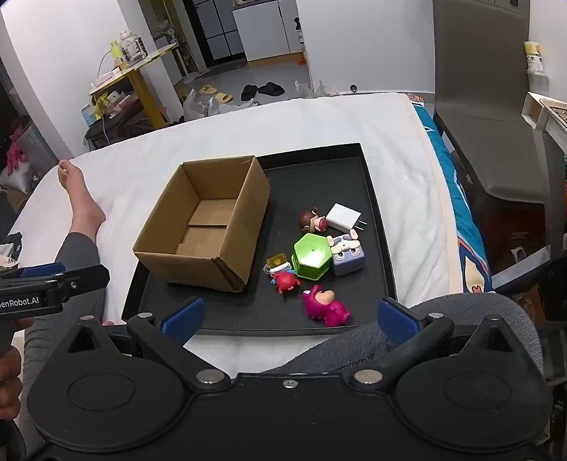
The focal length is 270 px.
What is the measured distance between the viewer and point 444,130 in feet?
2.006

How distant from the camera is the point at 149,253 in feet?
1.108

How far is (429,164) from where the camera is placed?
458 millimetres

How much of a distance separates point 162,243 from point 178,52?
129.45 inches

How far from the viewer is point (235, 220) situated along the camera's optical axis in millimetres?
347

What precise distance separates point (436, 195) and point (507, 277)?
1.256 ft

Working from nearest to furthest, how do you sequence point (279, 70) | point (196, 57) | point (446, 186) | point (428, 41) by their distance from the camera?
1. point (446, 186)
2. point (428, 41)
3. point (279, 70)
4. point (196, 57)

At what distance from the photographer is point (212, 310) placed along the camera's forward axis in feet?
1.250

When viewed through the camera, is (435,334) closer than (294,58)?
Yes

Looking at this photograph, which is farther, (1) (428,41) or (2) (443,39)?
(1) (428,41)

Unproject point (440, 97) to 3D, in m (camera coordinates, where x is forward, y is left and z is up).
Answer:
(0.649, -0.478, 0.413)

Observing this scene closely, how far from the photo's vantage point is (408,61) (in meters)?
1.285

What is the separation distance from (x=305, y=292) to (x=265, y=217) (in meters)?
0.175

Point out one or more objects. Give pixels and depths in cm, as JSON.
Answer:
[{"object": "lilac cube toy", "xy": [346, 256], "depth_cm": 34.9}, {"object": "small yellow-tagged charm", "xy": [277, 262], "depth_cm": 38.2}, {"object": "white charger plug", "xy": [343, 216], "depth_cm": 40.9}]

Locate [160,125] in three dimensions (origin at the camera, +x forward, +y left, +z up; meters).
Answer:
(1.425, 0.747, 0.636)

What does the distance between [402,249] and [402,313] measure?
0.970 ft

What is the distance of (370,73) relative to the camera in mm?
1410

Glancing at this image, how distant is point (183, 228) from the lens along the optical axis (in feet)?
1.538
